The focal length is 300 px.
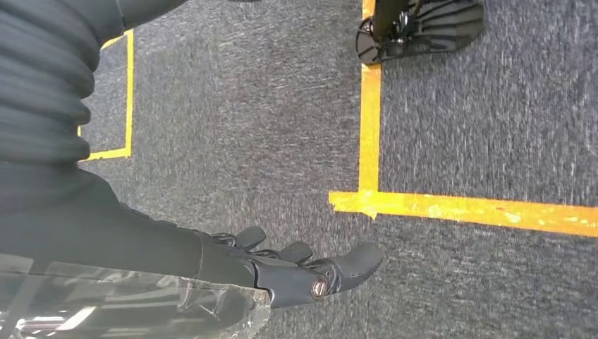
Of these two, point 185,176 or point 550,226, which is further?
point 185,176

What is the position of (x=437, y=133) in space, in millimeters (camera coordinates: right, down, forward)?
(94, -27, 203)

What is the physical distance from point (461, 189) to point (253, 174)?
178 millimetres

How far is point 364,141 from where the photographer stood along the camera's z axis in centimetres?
23.1

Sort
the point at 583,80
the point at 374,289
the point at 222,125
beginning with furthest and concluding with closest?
the point at 222,125, the point at 374,289, the point at 583,80

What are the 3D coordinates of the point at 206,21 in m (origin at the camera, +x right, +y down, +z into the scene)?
(-0.098, -0.165, 0.327)

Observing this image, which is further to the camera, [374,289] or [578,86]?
[374,289]

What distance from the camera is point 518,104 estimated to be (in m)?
0.18

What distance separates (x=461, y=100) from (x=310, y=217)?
0.14m

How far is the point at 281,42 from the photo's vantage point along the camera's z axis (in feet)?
0.90

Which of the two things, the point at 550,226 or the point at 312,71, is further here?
the point at 312,71

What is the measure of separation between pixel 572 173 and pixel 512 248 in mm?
52

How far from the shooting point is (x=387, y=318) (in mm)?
218

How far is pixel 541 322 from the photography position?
17.0 cm

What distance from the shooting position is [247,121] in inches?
11.71

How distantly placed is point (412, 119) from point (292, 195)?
0.12 m

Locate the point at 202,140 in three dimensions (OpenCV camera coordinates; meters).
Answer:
(-0.105, -0.037, 0.335)

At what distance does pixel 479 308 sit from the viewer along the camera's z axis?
18.6cm

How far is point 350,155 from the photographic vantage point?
0.781ft

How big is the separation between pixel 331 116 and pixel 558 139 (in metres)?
0.14

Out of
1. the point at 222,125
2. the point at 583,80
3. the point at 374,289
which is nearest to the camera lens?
the point at 583,80

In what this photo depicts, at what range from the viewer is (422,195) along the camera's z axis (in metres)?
0.21

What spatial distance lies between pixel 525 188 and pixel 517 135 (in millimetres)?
32
